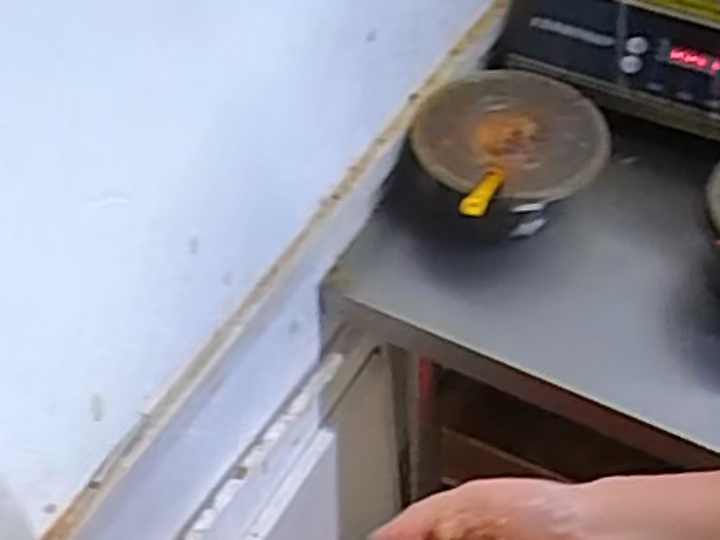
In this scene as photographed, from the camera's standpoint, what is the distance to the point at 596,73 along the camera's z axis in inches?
34.54

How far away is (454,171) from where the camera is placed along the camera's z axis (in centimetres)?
80.5

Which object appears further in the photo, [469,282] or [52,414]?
[469,282]

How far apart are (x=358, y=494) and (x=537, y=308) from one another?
0.337 m

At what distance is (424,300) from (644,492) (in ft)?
1.398

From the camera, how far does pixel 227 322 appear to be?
2.353 ft

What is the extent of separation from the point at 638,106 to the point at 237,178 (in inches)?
14.64

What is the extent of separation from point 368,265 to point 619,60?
0.302m

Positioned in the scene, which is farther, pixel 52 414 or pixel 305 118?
pixel 305 118

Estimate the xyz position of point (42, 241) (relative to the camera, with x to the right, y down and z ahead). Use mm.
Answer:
(-171, -16, 539)

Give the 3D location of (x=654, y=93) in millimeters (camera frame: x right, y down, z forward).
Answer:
(270, -162, 864)

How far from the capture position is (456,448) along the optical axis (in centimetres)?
121.2

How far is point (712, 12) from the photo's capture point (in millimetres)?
852

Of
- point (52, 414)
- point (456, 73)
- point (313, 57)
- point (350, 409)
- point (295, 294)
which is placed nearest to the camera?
point (52, 414)

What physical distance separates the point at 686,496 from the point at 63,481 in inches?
14.70

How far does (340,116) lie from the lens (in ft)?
2.607

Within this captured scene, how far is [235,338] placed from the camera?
0.719 meters

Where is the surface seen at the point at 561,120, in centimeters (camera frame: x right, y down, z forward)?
(17.6, -13.1, 83.1)

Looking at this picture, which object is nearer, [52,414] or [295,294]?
[52,414]

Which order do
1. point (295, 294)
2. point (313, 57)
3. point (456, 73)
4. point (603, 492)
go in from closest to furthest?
point (603, 492) < point (313, 57) < point (295, 294) < point (456, 73)

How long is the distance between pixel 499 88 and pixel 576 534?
515mm

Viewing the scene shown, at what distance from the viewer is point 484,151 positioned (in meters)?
0.818

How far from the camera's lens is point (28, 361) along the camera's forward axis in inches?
21.73
